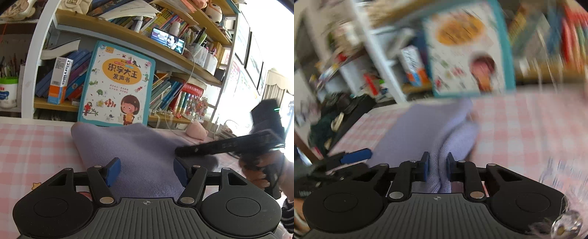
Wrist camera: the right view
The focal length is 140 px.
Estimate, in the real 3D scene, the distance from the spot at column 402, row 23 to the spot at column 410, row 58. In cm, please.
They're about 19.0 cm apart.
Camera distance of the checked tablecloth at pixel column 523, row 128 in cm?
Approximately 21.5 cm.
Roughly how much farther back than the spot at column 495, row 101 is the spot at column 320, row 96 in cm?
It's 72.9 cm farther away.
